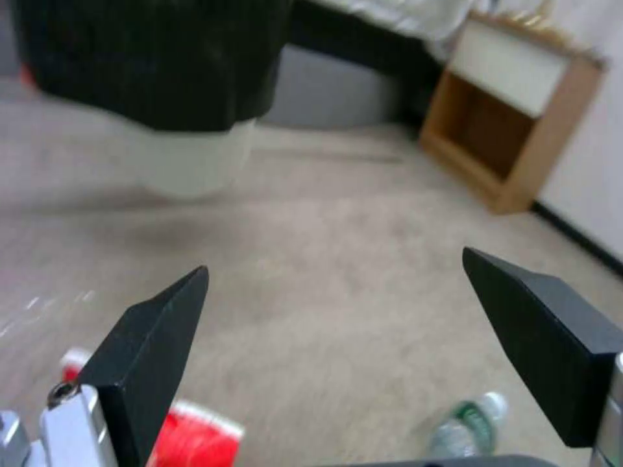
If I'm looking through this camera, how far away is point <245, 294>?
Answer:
19.6 in
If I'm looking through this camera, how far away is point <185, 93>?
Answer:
12.4 in
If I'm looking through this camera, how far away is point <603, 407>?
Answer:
3.0 in
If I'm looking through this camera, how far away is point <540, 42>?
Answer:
38.7 in
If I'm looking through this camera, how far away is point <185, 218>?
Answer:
22.6 in
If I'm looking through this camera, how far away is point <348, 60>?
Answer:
42.4 in
